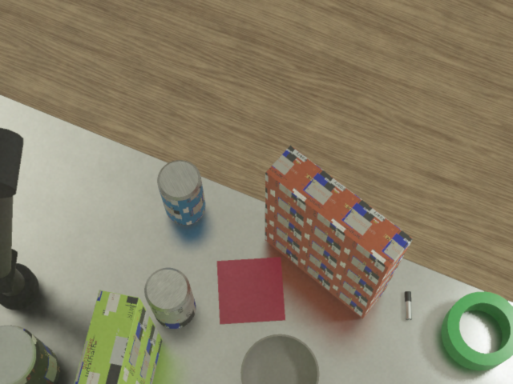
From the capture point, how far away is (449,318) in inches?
50.60

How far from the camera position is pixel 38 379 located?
120.8 centimetres

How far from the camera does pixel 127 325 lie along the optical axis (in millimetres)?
1061

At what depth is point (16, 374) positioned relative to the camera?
1.159m

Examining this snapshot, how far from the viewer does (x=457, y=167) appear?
7.378 ft

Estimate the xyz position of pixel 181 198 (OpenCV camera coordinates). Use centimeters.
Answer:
(-11.2, 0.9, 127.9)

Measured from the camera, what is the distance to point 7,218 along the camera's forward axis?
0.988m

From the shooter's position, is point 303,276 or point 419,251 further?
point 419,251

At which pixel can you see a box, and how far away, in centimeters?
(330, 232), 111.5 centimeters

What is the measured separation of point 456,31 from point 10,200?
173.2 cm

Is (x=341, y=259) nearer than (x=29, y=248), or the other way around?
(x=341, y=259)

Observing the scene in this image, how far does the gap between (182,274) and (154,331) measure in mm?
91

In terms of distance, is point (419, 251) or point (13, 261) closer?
point (13, 261)

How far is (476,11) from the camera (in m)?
2.418

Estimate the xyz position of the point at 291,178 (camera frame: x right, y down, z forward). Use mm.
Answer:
(45, -17, 1108)

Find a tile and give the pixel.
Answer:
(250, 290)

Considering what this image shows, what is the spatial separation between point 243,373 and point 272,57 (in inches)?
49.85

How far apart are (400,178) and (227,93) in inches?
20.40

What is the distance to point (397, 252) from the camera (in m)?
1.072
